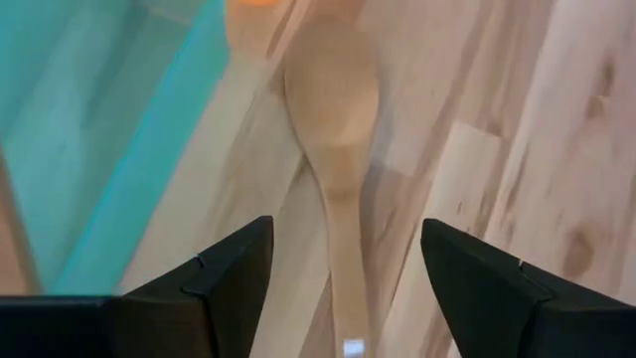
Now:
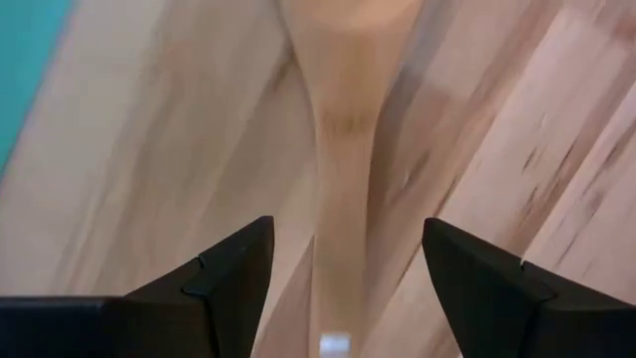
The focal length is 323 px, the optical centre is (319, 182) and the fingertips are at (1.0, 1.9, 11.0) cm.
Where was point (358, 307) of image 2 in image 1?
[366, 319]
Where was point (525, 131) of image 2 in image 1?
[452, 190]
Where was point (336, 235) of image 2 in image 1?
[344, 269]
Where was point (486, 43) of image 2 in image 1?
[417, 143]
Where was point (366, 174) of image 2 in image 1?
[357, 226]
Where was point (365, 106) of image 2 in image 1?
[351, 184]
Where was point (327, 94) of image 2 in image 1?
[328, 178]
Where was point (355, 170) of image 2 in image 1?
[350, 224]
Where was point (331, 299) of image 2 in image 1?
[346, 316]
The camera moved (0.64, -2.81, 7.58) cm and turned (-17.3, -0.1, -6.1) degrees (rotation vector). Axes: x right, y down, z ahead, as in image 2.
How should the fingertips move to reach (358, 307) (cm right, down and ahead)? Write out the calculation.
Same point in image 1: (366, 319)
Lens distortion: small
Without the rotation = (366, 319) rotated by (17.3, 0.1, 6.1) degrees = (354, 218)
Parallax in y = 218 - 307 = -89 px
Pixels from centre = 218 - 182 = 36 px
Depth = (focal length · move down - pixels from centre · move ahead) / parallax = (323 · (-2.81) - 36 · 7.58) / (-89) = (-907.63 - 272.88) / (-89) = -1180.51 / (-89) = 13.3 cm
Right of the camera = (x - centre x) · depth / focal length = (358 - 319) · 13.3 / 323 = 1.6 cm
Down from the camera = (y - centre y) · depth / focal length = (307 - 182) · 13.3 / 323 = 5.1 cm
Offset = (right, down, depth) - fingertips = (1.6, 5.1, 13.3) - (1.0, 1.9, 11.0) = (0.6, 3.2, 2.3) cm
Would the fingertips close on that exact spot? no
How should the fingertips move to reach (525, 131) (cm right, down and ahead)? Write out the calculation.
Same point in image 1: (452, 190)
Lens distortion: small
Without the rotation = (452, 190) rotated by (17.3, 0.1, 6.1) degrees = (461, 105)
Parallax in x = 461 - 525 = -64 px
Pixels from centre = 461 - 319 = 142 px
Depth = (focal length · move right - pixels from centre · move ahead) / parallax = (323 · 0.64 - 142 · 7.58) / (-64) = (206.72 - 1076.36) / (-64) = -869.64 / (-64) = 13.6 cm
Right of the camera = (x - centre x) · depth / focal length = (525 - 319) · 13.6 / 323 = 8.7 cm
Down from the camera = (y - centre y) · depth / focal length = (131 - 182) · 13.6 / 323 = -2.1 cm
Offset = (right, down, depth) - fingertips = (8.7, -2.1, 13.6) - (1.0, 1.9, 11.0) = (7.7, -4.0, 2.6) cm
Would the fingertips close on that exact spot? no
